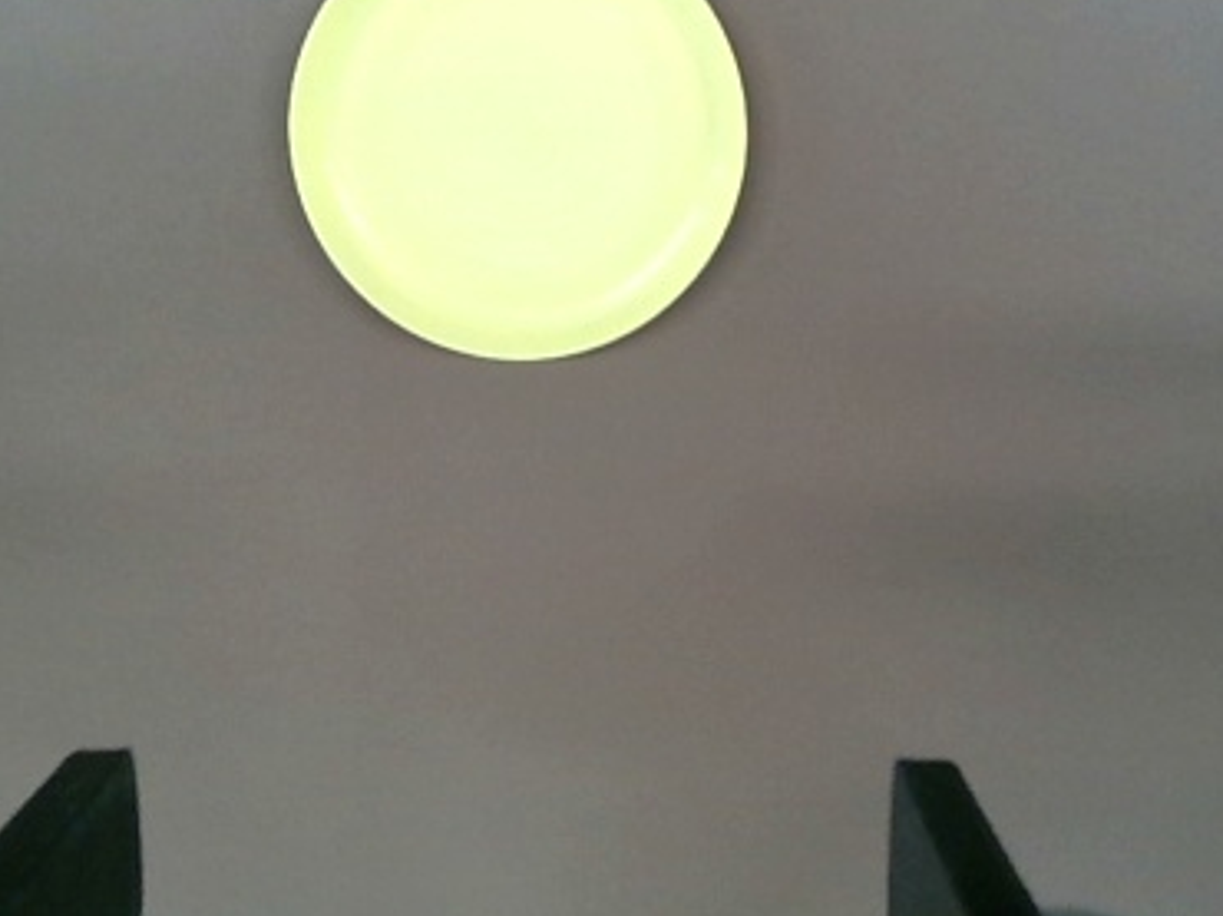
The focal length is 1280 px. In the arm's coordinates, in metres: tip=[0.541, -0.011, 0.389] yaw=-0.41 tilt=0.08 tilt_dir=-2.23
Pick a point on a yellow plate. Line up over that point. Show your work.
Yellow plate: pixel (520, 90)
Going straight down, the gripper lands at: (597, 290)
Gap right in the picture ≈ -0.029 m
Gap up in the picture ≈ 0.082 m
Picture right, in the arm's axes = (cos(yaw), sin(yaw)) = (cos(-0.41), sin(-0.41)) = (0.917, -0.399)
Picture up, in the arm's axes = (-sin(yaw), cos(yaw)) = (0.399, 0.917)
Move = gap right × picture right + gap up × picture up = -0.029 × (0.917, -0.399) + 0.082 × (0.399, 0.917) = (0.006, 0.087) m
Goal = tip + move = (0.541, -0.011) + (0.006, 0.087) = (0.547, 0.076) m
Distance to move = √(0.006² + 0.087²) = 0.087 m
Already lined up (within 0.02 m)? 0.087 ≥ 0.02, so no
